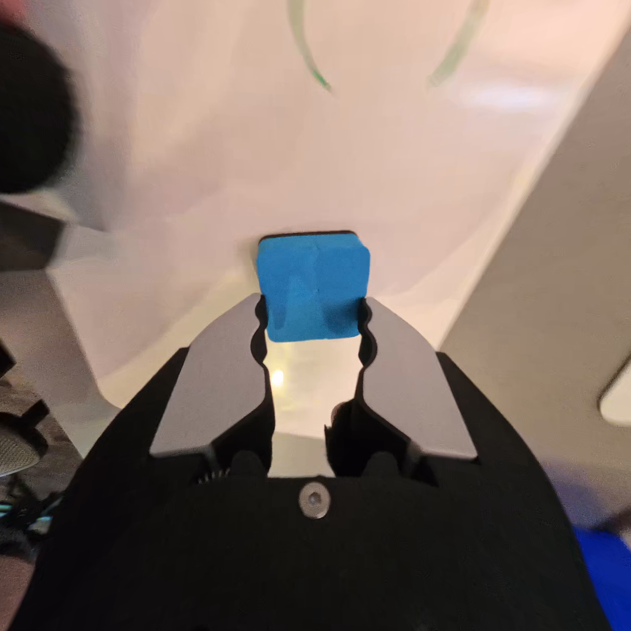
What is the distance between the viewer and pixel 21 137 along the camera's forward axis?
0.066 meters

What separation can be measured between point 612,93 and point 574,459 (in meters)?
0.280

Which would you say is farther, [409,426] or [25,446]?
[25,446]

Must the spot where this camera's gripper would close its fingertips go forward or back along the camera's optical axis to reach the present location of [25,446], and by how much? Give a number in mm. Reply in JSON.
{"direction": "forward", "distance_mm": 100}

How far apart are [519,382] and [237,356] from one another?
7.76 inches

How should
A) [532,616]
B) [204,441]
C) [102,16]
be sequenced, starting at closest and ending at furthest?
[532,616], [204,441], [102,16]

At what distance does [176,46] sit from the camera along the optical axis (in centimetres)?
9.4

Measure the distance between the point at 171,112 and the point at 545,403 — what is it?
28.5 centimetres

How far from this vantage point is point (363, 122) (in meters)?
0.105

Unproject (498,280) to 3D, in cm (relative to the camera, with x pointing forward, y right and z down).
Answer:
(14.2, 9.8, -1.9)

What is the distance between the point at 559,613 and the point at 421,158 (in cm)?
13.2

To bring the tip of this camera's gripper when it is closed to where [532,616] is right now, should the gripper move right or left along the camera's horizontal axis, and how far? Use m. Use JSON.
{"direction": "right", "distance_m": 0.032}

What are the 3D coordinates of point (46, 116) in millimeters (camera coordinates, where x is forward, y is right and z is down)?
(69, -70, -52)

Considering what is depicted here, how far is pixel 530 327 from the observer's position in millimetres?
159

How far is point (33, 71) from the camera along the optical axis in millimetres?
65

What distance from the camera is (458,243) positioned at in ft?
0.432

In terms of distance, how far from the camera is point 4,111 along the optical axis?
62 millimetres

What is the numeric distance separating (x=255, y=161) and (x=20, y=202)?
0.367 feet

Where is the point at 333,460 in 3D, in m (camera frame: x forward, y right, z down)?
(0.242, 0.016, 0.133)

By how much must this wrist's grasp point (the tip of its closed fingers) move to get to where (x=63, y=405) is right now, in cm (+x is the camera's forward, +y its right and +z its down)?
(6.9, -20.3, 8.1)

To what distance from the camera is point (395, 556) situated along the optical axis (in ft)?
0.141

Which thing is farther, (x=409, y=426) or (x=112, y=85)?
(x=112, y=85)

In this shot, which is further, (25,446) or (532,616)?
(25,446)

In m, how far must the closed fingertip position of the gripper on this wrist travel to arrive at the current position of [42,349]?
0.190

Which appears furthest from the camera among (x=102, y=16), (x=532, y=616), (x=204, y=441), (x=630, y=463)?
(x=630, y=463)

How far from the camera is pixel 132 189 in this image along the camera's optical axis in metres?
0.121

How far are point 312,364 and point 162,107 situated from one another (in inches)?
5.89
